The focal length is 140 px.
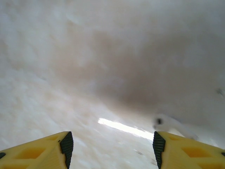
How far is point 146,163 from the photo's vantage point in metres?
0.13

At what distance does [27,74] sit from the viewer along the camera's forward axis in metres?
0.18

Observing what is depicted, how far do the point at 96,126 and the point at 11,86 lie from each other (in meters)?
0.15

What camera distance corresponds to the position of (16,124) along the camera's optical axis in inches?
8.04

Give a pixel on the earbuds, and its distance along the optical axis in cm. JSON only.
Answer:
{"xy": [165, 123], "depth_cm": 11.7}

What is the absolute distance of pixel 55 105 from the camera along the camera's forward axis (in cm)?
16.7

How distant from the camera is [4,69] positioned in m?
0.20

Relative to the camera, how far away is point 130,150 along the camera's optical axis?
0.13 m

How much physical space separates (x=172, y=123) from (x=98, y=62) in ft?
0.28

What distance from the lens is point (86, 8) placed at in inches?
5.25

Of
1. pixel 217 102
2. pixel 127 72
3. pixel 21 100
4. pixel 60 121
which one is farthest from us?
pixel 21 100

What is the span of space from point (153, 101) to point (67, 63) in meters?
0.10

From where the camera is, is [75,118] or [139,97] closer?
[139,97]

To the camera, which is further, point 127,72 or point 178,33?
point 127,72

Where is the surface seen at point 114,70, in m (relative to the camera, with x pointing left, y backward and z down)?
(-0.002, -0.130, -0.015)

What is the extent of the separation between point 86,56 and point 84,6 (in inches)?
1.91

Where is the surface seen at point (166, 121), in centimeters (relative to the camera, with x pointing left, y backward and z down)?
(-4.5, -11.6, 3.0)

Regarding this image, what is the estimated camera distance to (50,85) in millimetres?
166
